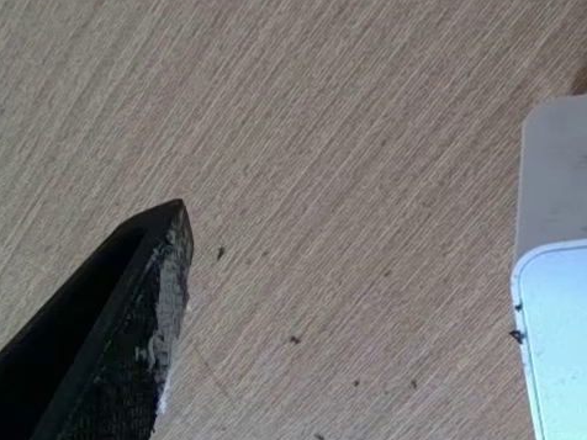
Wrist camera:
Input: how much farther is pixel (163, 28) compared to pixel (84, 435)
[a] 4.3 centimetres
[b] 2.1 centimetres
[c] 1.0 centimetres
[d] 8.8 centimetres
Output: d
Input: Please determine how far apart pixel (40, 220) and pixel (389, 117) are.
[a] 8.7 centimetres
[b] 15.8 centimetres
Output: a
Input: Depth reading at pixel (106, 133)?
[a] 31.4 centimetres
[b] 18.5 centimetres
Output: b
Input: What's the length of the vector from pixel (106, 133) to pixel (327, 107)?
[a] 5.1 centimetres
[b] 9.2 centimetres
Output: a
